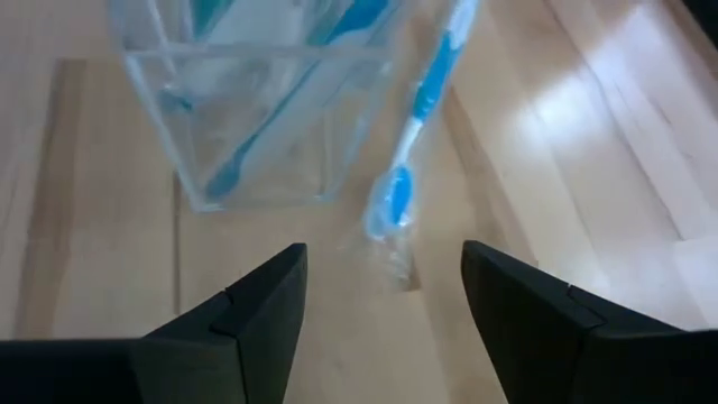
What's the depth to point (365, 281) (inches)?
5.4 in.
I need to know which of point (367, 26) and point (596, 341) is farther from the camera.
Point (367, 26).
How far would I have to move to get from point (439, 17) to point (365, 281) in a straight line (inches)?
6.2 in.
